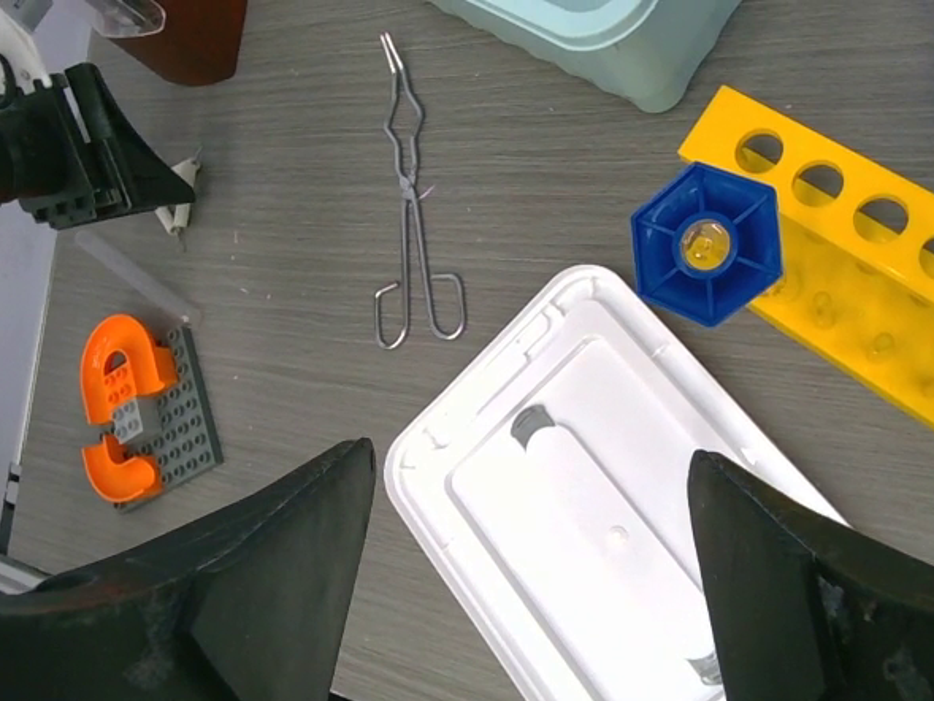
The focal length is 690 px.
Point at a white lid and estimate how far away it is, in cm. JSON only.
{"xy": [538, 463], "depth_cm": 44.8}
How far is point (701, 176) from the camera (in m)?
0.242
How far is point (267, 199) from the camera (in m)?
0.568
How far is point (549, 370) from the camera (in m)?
0.448
